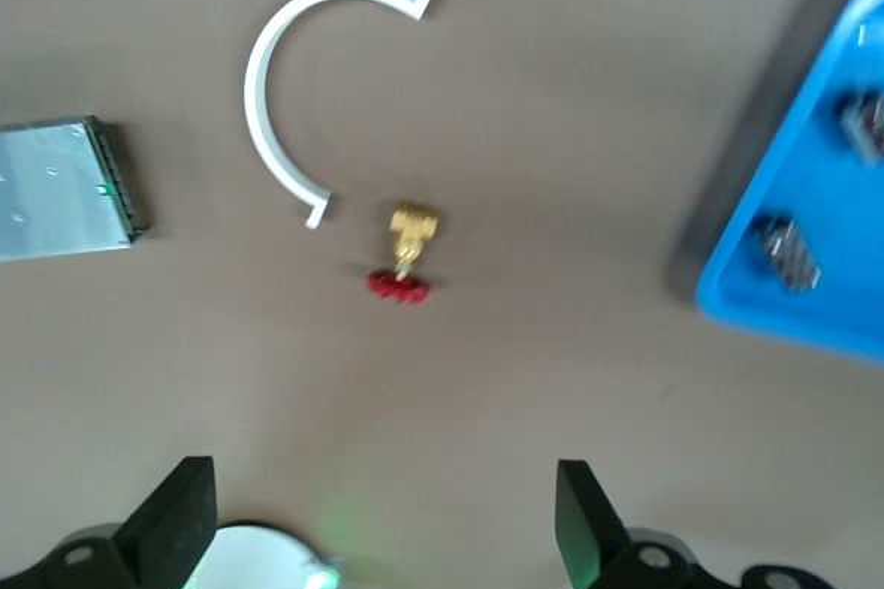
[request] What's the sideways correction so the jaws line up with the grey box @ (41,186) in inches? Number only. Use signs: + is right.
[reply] -10.8
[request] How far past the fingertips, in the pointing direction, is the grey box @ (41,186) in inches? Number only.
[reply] 10.7
